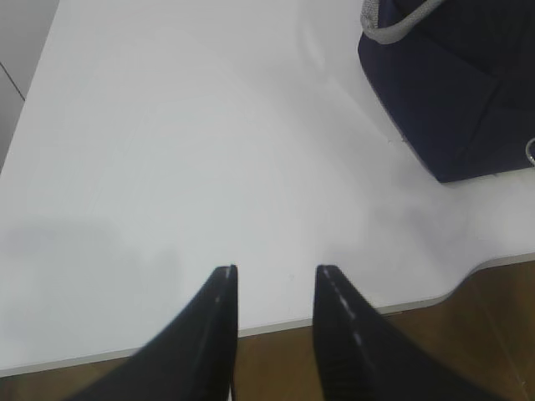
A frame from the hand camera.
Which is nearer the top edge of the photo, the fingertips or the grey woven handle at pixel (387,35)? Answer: The grey woven handle at pixel (387,35) is nearer the top of the photo than the fingertips.
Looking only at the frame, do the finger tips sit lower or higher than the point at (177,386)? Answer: In the frame, the finger tips appear higher than the point at (177,386).
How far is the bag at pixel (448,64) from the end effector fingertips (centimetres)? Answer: Around 29.5 cm, I'd say.
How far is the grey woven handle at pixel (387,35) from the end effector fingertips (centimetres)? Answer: Around 31.5 cm, I'd say.
